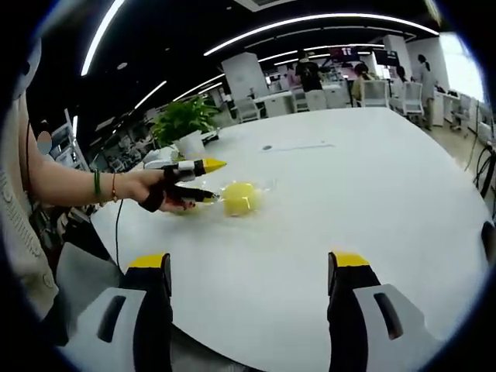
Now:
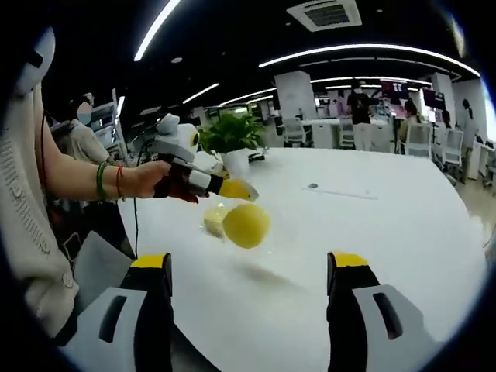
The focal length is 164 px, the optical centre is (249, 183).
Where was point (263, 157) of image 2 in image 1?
[217, 137]
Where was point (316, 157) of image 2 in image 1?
[268, 124]
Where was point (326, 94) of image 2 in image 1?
[276, 71]
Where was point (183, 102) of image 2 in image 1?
[135, 107]
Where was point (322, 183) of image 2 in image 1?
[276, 143]
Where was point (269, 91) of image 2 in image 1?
[218, 78]
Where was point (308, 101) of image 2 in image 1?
[258, 80]
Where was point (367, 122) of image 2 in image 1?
[319, 88]
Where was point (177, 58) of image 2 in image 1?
[122, 64]
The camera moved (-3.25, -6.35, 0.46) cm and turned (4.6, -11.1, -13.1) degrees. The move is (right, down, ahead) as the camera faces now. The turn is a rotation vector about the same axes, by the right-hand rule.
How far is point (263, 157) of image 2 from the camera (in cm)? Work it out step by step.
Match in image 1: (217, 137)
Lens distortion: small
With the camera's turn undone = (217, 137) rotated by (-4.6, 11.1, 13.1) degrees = (259, 149)
Disparity in y = 149 - 157 = -8 px, too small to triangulate
Depth by eye ≈ 103.9 cm
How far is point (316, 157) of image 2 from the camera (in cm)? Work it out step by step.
Match in image 1: (268, 124)
Lens distortion: too large to triangulate
Depth by eye ≈ 89.8 cm
